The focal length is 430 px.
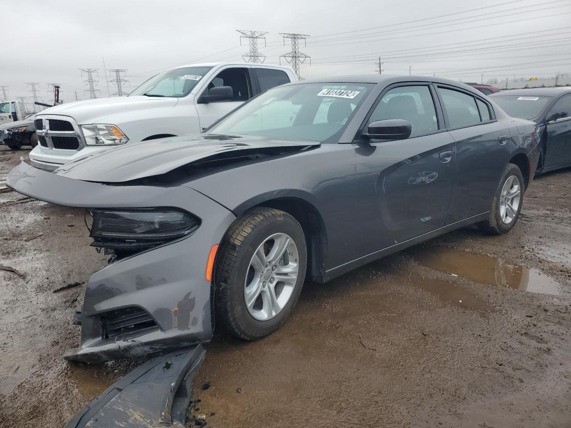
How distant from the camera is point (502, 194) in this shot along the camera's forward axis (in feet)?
14.5

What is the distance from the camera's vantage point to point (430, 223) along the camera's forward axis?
11.6ft

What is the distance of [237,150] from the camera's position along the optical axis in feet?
7.95

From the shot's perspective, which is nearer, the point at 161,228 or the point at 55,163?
the point at 161,228

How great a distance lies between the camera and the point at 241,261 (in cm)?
225

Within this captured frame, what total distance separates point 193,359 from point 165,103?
4.34m

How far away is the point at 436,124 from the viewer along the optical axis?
3.64m

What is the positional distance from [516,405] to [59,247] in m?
4.03

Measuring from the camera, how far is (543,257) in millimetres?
4027

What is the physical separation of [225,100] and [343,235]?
4.07m

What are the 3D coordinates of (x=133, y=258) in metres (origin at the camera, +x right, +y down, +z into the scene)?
(-0.72, 0.21, 2.05)

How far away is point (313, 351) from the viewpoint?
2.44 m

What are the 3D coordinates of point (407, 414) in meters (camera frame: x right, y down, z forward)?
(0.55, 0.91, 1.96)

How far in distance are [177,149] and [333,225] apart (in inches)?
41.6

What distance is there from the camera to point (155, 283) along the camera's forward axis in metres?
2.02

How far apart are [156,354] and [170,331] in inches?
5.5

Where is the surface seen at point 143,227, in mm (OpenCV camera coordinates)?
(-682, 63, 2088)

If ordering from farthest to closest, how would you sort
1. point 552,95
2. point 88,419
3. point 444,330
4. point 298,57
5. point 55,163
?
point 298,57 → point 552,95 → point 55,163 → point 444,330 → point 88,419

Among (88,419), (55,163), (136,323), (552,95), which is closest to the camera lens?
(88,419)

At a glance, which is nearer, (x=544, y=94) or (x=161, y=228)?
(x=161, y=228)

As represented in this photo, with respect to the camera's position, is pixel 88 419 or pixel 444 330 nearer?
pixel 88 419

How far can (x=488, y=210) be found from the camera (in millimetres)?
4281

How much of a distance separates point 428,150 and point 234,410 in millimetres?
2393
